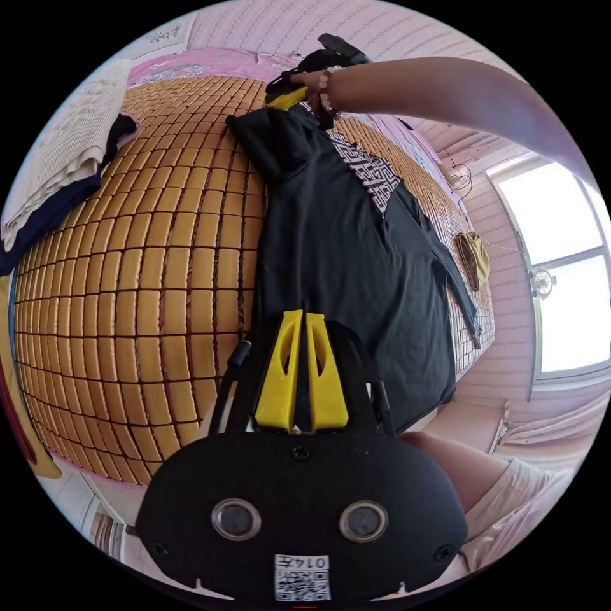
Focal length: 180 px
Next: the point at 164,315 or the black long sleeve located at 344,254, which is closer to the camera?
The point at 164,315.
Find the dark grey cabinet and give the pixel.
No dark grey cabinet in view, so I can't say.
